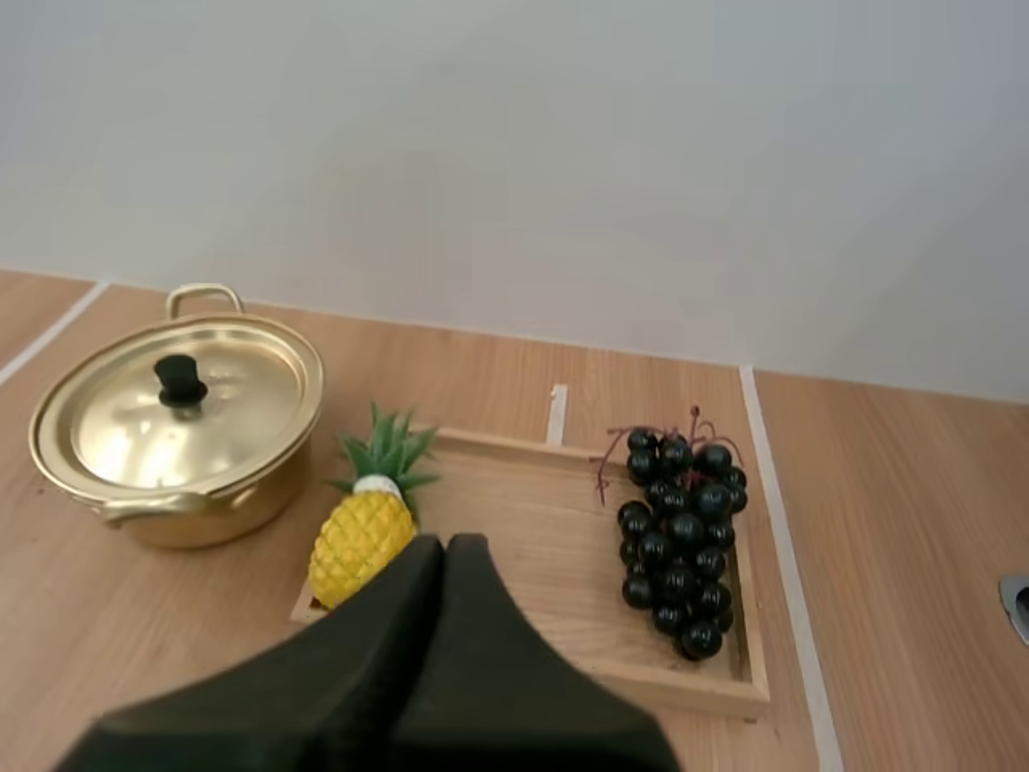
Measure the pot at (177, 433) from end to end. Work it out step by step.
Actual span ≈ 16.6 cm
Opposite edges: (101, 350), (291, 499)
Span in pixels = √((291 - 101)² + (499 - 350)²) = 241 px
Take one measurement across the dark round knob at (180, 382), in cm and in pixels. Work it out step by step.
Actual span ≈ 3.2 cm
Opposite edges: (176, 354), (185, 406)
Span in pixels = √((185 - 176)² + (406 - 354)²) = 53 px
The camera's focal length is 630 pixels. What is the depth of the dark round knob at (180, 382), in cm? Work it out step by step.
Distance = focal length × actual span / span in pixels = 630 × 3.2 / 53 = 38.0 cm
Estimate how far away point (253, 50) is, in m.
0.436
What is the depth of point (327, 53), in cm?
43.1
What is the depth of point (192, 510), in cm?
32.1
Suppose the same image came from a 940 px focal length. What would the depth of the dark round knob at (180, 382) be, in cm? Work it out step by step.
Distance = focal length × actual span / span in pixels = 940 × 3.2 / 53 = 56.8 cm
